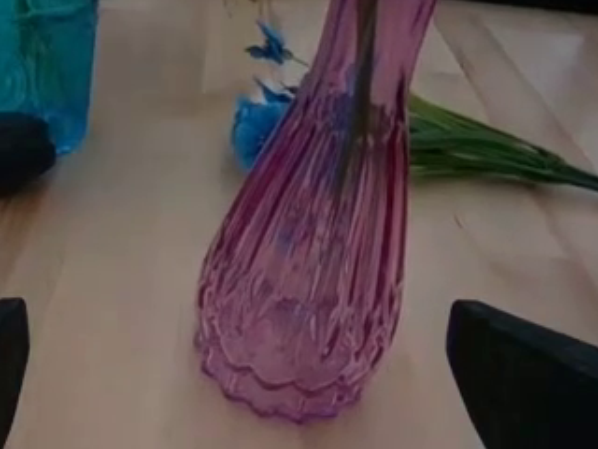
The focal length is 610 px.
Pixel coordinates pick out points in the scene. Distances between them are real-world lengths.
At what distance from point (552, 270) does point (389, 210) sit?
15.5cm

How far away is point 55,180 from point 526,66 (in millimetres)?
364

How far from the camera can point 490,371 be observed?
0.332 ft

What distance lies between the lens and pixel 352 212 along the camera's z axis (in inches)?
6.69

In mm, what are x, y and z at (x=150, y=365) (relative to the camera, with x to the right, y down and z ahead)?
(-53, 50, 210)

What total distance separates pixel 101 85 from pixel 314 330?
0.241 m

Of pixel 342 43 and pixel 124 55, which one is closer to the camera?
pixel 342 43

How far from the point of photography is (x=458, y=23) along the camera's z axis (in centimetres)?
53.2

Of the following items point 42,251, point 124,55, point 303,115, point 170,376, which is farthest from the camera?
point 124,55

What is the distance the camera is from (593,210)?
1.130ft

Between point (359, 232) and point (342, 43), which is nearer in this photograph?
point (342, 43)

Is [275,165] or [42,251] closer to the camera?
[275,165]

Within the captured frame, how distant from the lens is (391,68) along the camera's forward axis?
6.02 inches

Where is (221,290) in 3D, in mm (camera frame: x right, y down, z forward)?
(-24, 21, 187)

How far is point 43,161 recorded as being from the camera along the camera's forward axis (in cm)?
26.1

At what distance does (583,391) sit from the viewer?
0.274 feet

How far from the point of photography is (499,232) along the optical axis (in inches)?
12.30

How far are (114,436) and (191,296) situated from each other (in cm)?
6.8

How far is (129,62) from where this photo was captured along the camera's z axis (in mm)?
382

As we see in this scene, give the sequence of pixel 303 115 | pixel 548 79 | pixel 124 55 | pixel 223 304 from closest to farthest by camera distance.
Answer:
1. pixel 303 115
2. pixel 223 304
3. pixel 124 55
4. pixel 548 79

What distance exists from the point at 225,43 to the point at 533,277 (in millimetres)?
256

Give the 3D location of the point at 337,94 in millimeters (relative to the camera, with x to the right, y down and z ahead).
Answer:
(9, -33, 158)

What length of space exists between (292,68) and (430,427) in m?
0.269
